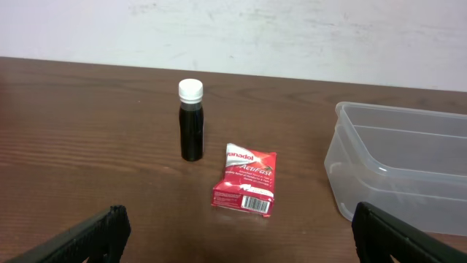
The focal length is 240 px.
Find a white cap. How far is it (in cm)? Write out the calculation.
Location: (190, 85)
Edge pixels: (190, 79), (190, 103)
Size in the image = 103 − 79 = 24 px
Real size ≈ 3.0 cm
Depth = focal length × real size / size in the image = 240 × 3.0 / 24 = 30.0 cm
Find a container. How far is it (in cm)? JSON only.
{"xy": [396, 161], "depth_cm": 37.2}
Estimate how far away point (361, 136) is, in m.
0.345
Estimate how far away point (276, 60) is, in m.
0.562
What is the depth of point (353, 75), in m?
0.592
